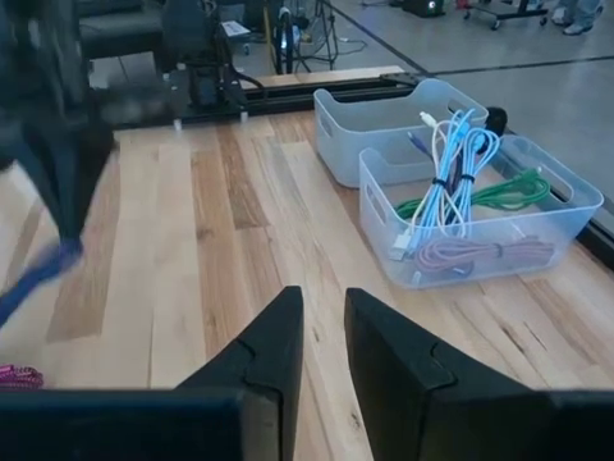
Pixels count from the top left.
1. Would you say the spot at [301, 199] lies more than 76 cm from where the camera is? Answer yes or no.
no
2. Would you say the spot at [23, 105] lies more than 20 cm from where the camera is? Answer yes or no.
yes
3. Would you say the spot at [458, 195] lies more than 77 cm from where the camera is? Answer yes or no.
no
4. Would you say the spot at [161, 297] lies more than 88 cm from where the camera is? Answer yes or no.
no
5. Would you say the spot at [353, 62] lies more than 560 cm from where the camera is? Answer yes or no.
no
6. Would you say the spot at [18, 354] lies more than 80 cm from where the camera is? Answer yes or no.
no
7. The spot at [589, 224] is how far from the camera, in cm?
approx. 45 cm
